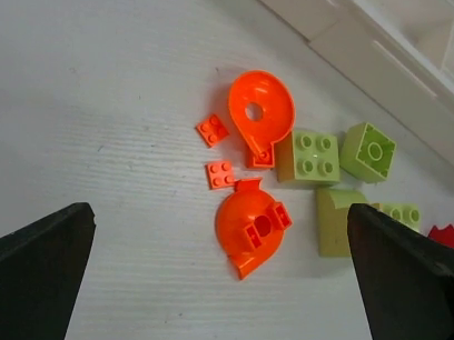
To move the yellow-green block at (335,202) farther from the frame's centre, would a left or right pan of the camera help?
left
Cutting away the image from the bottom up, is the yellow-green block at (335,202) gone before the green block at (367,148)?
yes
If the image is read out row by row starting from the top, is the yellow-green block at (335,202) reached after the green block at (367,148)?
yes
